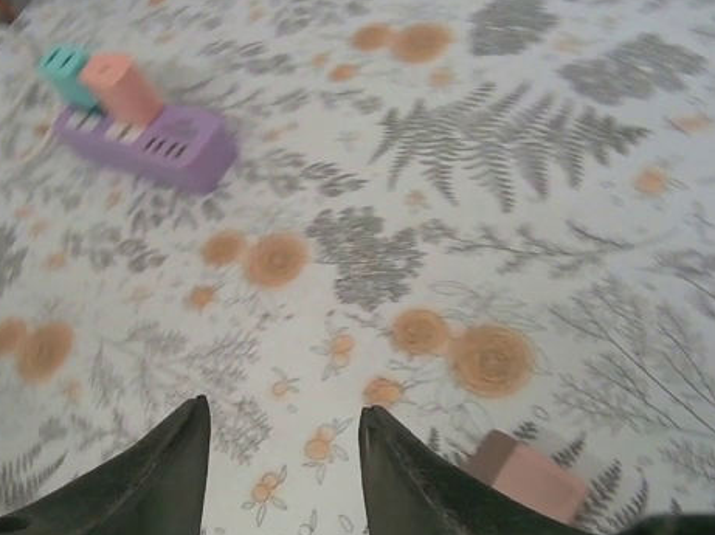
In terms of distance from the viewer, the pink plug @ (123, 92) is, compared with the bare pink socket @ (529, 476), farther.
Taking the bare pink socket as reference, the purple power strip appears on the left side in the photo.
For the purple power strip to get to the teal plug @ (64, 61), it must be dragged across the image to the left.
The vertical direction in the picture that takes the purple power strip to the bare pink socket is down.
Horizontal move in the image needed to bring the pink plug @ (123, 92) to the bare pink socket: right.
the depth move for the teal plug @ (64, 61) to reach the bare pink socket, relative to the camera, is closer
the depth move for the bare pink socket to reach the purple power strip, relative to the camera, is farther
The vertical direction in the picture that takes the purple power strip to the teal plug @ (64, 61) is up.
